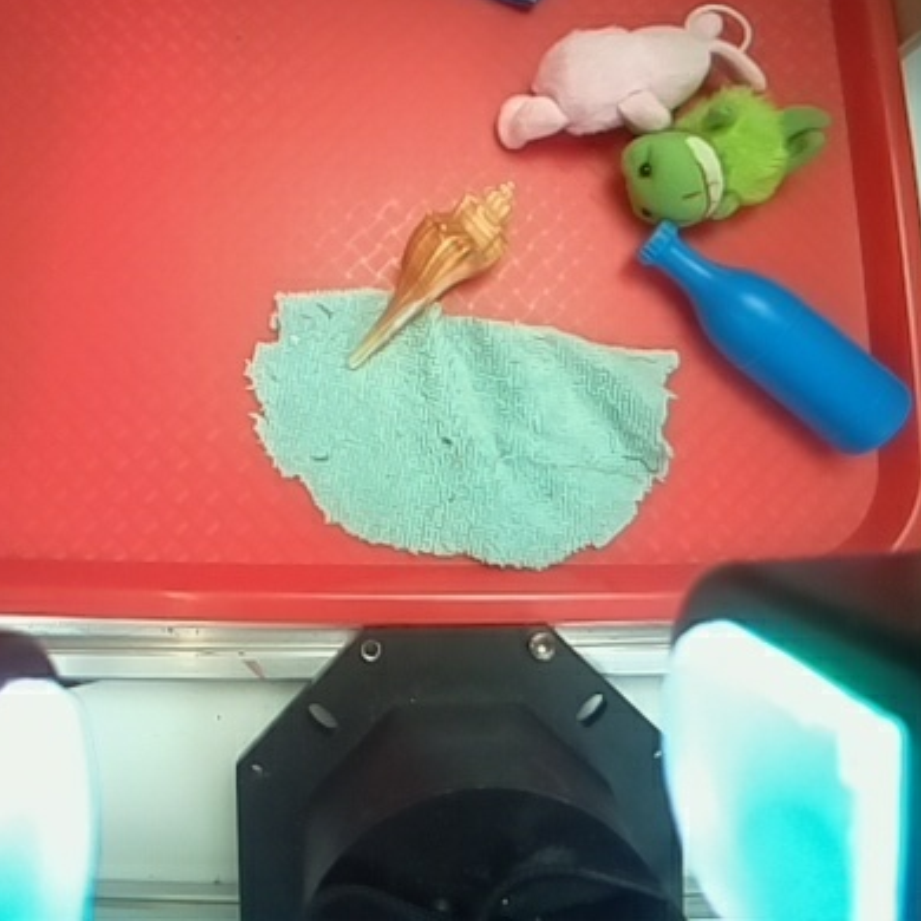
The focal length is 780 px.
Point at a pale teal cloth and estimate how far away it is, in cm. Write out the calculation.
Pixel: (475, 426)
Opposite edges: (254, 393), (661, 476)
Size in pixels = √((661 - 254)² + (476 - 393)²) = 415 px
Physical size ≈ 15.8 cm
Distance = focal length × physical size / size in pixels = 780 × 15.8 / 415 = 29.7 cm
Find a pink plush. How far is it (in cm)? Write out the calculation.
Pixel: (615, 79)
Opposite edges: (505, 102), (748, 54)
Size in pixels = √((748 - 505)² + (102 - 54)²) = 248 px
Physical size ≈ 9.4 cm
Distance = focal length × physical size / size in pixels = 780 × 9.4 / 248 = 29.6 cm
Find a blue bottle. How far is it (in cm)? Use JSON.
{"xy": [778, 341], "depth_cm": 27.3}
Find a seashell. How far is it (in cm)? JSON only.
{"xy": [445, 256], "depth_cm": 27.6}
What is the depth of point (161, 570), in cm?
29.1
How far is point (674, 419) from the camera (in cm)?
29.7
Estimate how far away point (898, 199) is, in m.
0.293
